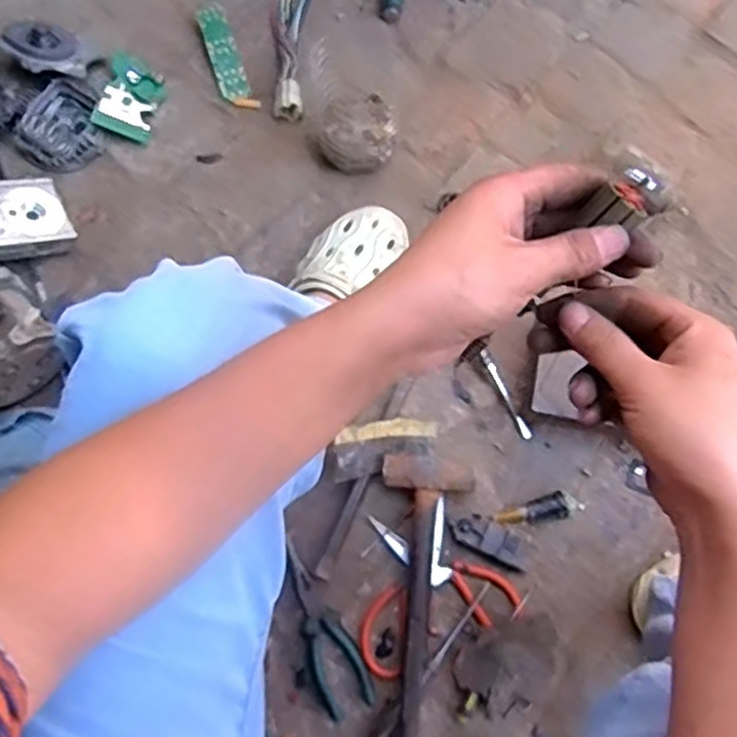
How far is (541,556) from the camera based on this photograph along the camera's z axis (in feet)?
2.64

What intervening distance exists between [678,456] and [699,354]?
0.162ft

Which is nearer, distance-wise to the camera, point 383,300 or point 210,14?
point 383,300

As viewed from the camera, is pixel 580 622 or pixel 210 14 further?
pixel 210 14

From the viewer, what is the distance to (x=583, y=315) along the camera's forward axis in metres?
0.36

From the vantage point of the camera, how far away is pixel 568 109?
3.109 ft

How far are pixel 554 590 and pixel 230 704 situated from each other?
1.446ft

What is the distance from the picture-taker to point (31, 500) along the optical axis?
1.070ft

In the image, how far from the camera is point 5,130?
35.52 inches

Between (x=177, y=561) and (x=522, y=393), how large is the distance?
0.58 metres

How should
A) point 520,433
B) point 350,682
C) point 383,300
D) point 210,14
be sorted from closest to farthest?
point 383,300
point 350,682
point 520,433
point 210,14

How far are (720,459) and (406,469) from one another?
0.51 m

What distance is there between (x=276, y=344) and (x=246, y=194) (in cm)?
62.5

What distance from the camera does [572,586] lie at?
796 mm

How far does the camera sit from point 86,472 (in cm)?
32.8

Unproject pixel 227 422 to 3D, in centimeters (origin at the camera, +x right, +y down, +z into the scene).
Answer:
(-6.1, 2.4, 32.1)

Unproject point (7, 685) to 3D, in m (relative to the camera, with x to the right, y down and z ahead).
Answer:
(-0.144, 0.127, 0.296)

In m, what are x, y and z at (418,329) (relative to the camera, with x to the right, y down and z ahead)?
(0.021, -0.016, 0.312)

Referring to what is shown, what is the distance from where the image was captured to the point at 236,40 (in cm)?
94.4

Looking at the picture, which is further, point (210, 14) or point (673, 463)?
point (210, 14)

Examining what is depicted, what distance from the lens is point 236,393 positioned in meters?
0.32

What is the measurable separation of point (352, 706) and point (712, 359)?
0.59m

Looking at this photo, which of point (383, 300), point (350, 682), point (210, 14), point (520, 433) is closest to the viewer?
point (383, 300)
